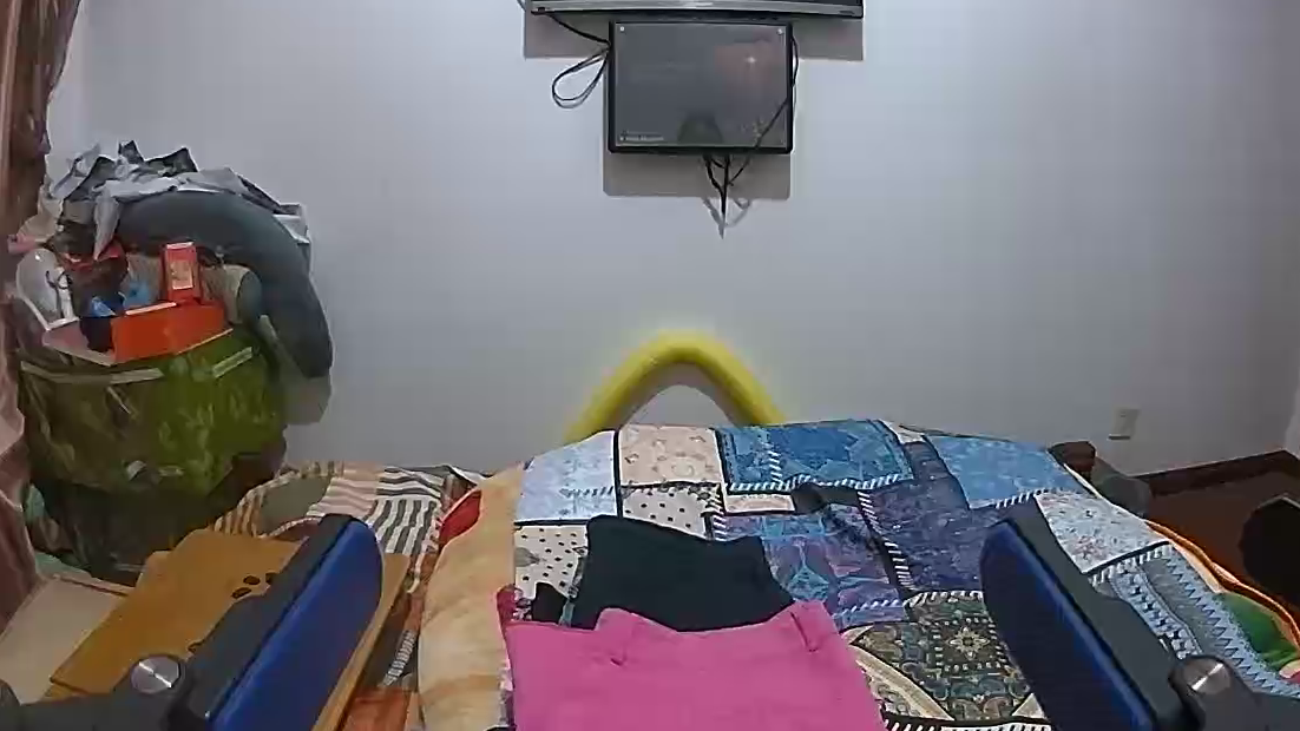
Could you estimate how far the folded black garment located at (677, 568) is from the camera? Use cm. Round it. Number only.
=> 65
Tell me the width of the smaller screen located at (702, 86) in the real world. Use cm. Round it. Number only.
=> 39
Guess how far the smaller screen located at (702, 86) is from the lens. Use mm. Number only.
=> 1489
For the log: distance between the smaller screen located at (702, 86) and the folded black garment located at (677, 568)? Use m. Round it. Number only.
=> 1.11
